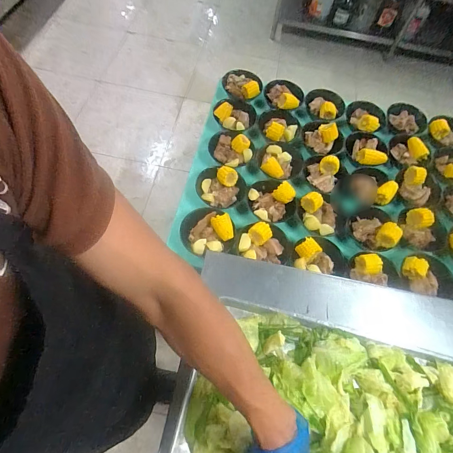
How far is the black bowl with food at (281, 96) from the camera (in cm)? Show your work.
Opposite edges: (264, 95), (303, 95)
Real size ~ 13.7 cm
Size in the image = 303 - 264 = 39 px
Focal length ~ 300 px
Distance from the camera = focal length * real size / size in the image = 300 * 13.7 / 39 = 105.4 cm
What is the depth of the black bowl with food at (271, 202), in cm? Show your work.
Opposite edges: (247, 198), (295, 198)
Real size ~ 13.3 cm
Size in the image = 295 - 247 = 48 px
Distance from the camera = focal length * real size / size in the image = 300 * 13.3 / 48 = 83.1 cm
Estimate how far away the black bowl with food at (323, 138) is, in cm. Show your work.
Opposite edges: (302, 138), (343, 138)
Real size ~ 13.2 cm
Size in the image = 343 - 302 = 41 px
Distance from the camera = focal length * real size / size in the image = 300 * 13.2 / 41 = 96.6 cm
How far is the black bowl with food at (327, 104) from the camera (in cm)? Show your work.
Opposite edges: (305, 104), (344, 104)
Real size ~ 13.4 cm
Size in the image = 344 - 305 = 39 px
Distance from the camera = focal length * real size / size in the image = 300 * 13.4 / 39 = 103.1 cm
